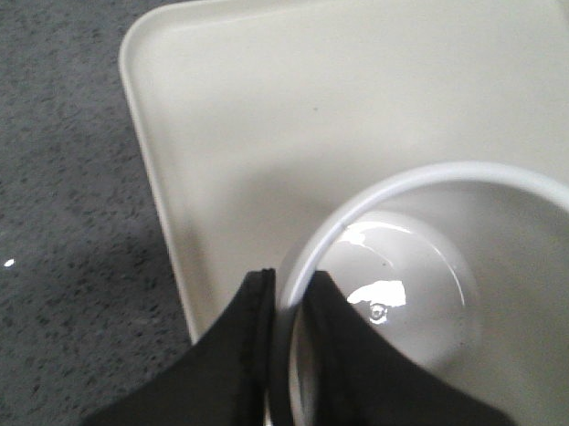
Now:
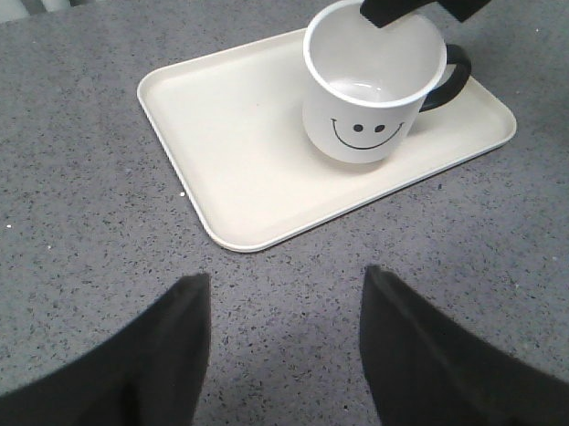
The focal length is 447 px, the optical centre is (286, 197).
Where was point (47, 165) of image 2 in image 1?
out of view
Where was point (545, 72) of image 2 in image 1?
out of view
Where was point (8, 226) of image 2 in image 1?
out of view
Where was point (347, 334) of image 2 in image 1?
out of view
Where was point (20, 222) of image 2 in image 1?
out of view
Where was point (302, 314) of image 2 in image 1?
out of view
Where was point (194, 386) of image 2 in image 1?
on the gripper
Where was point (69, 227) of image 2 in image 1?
out of view
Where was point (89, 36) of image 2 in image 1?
out of view
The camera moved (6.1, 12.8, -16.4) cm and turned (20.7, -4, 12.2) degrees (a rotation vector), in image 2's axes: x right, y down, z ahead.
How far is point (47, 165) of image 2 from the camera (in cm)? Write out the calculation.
Match in image 1: out of view, so can't triangulate
Estimated depth ≈ 37.0 cm
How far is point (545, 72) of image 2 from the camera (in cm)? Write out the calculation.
Match in image 1: out of view, so can't triangulate
Estimated depth ≈ 47.9 cm
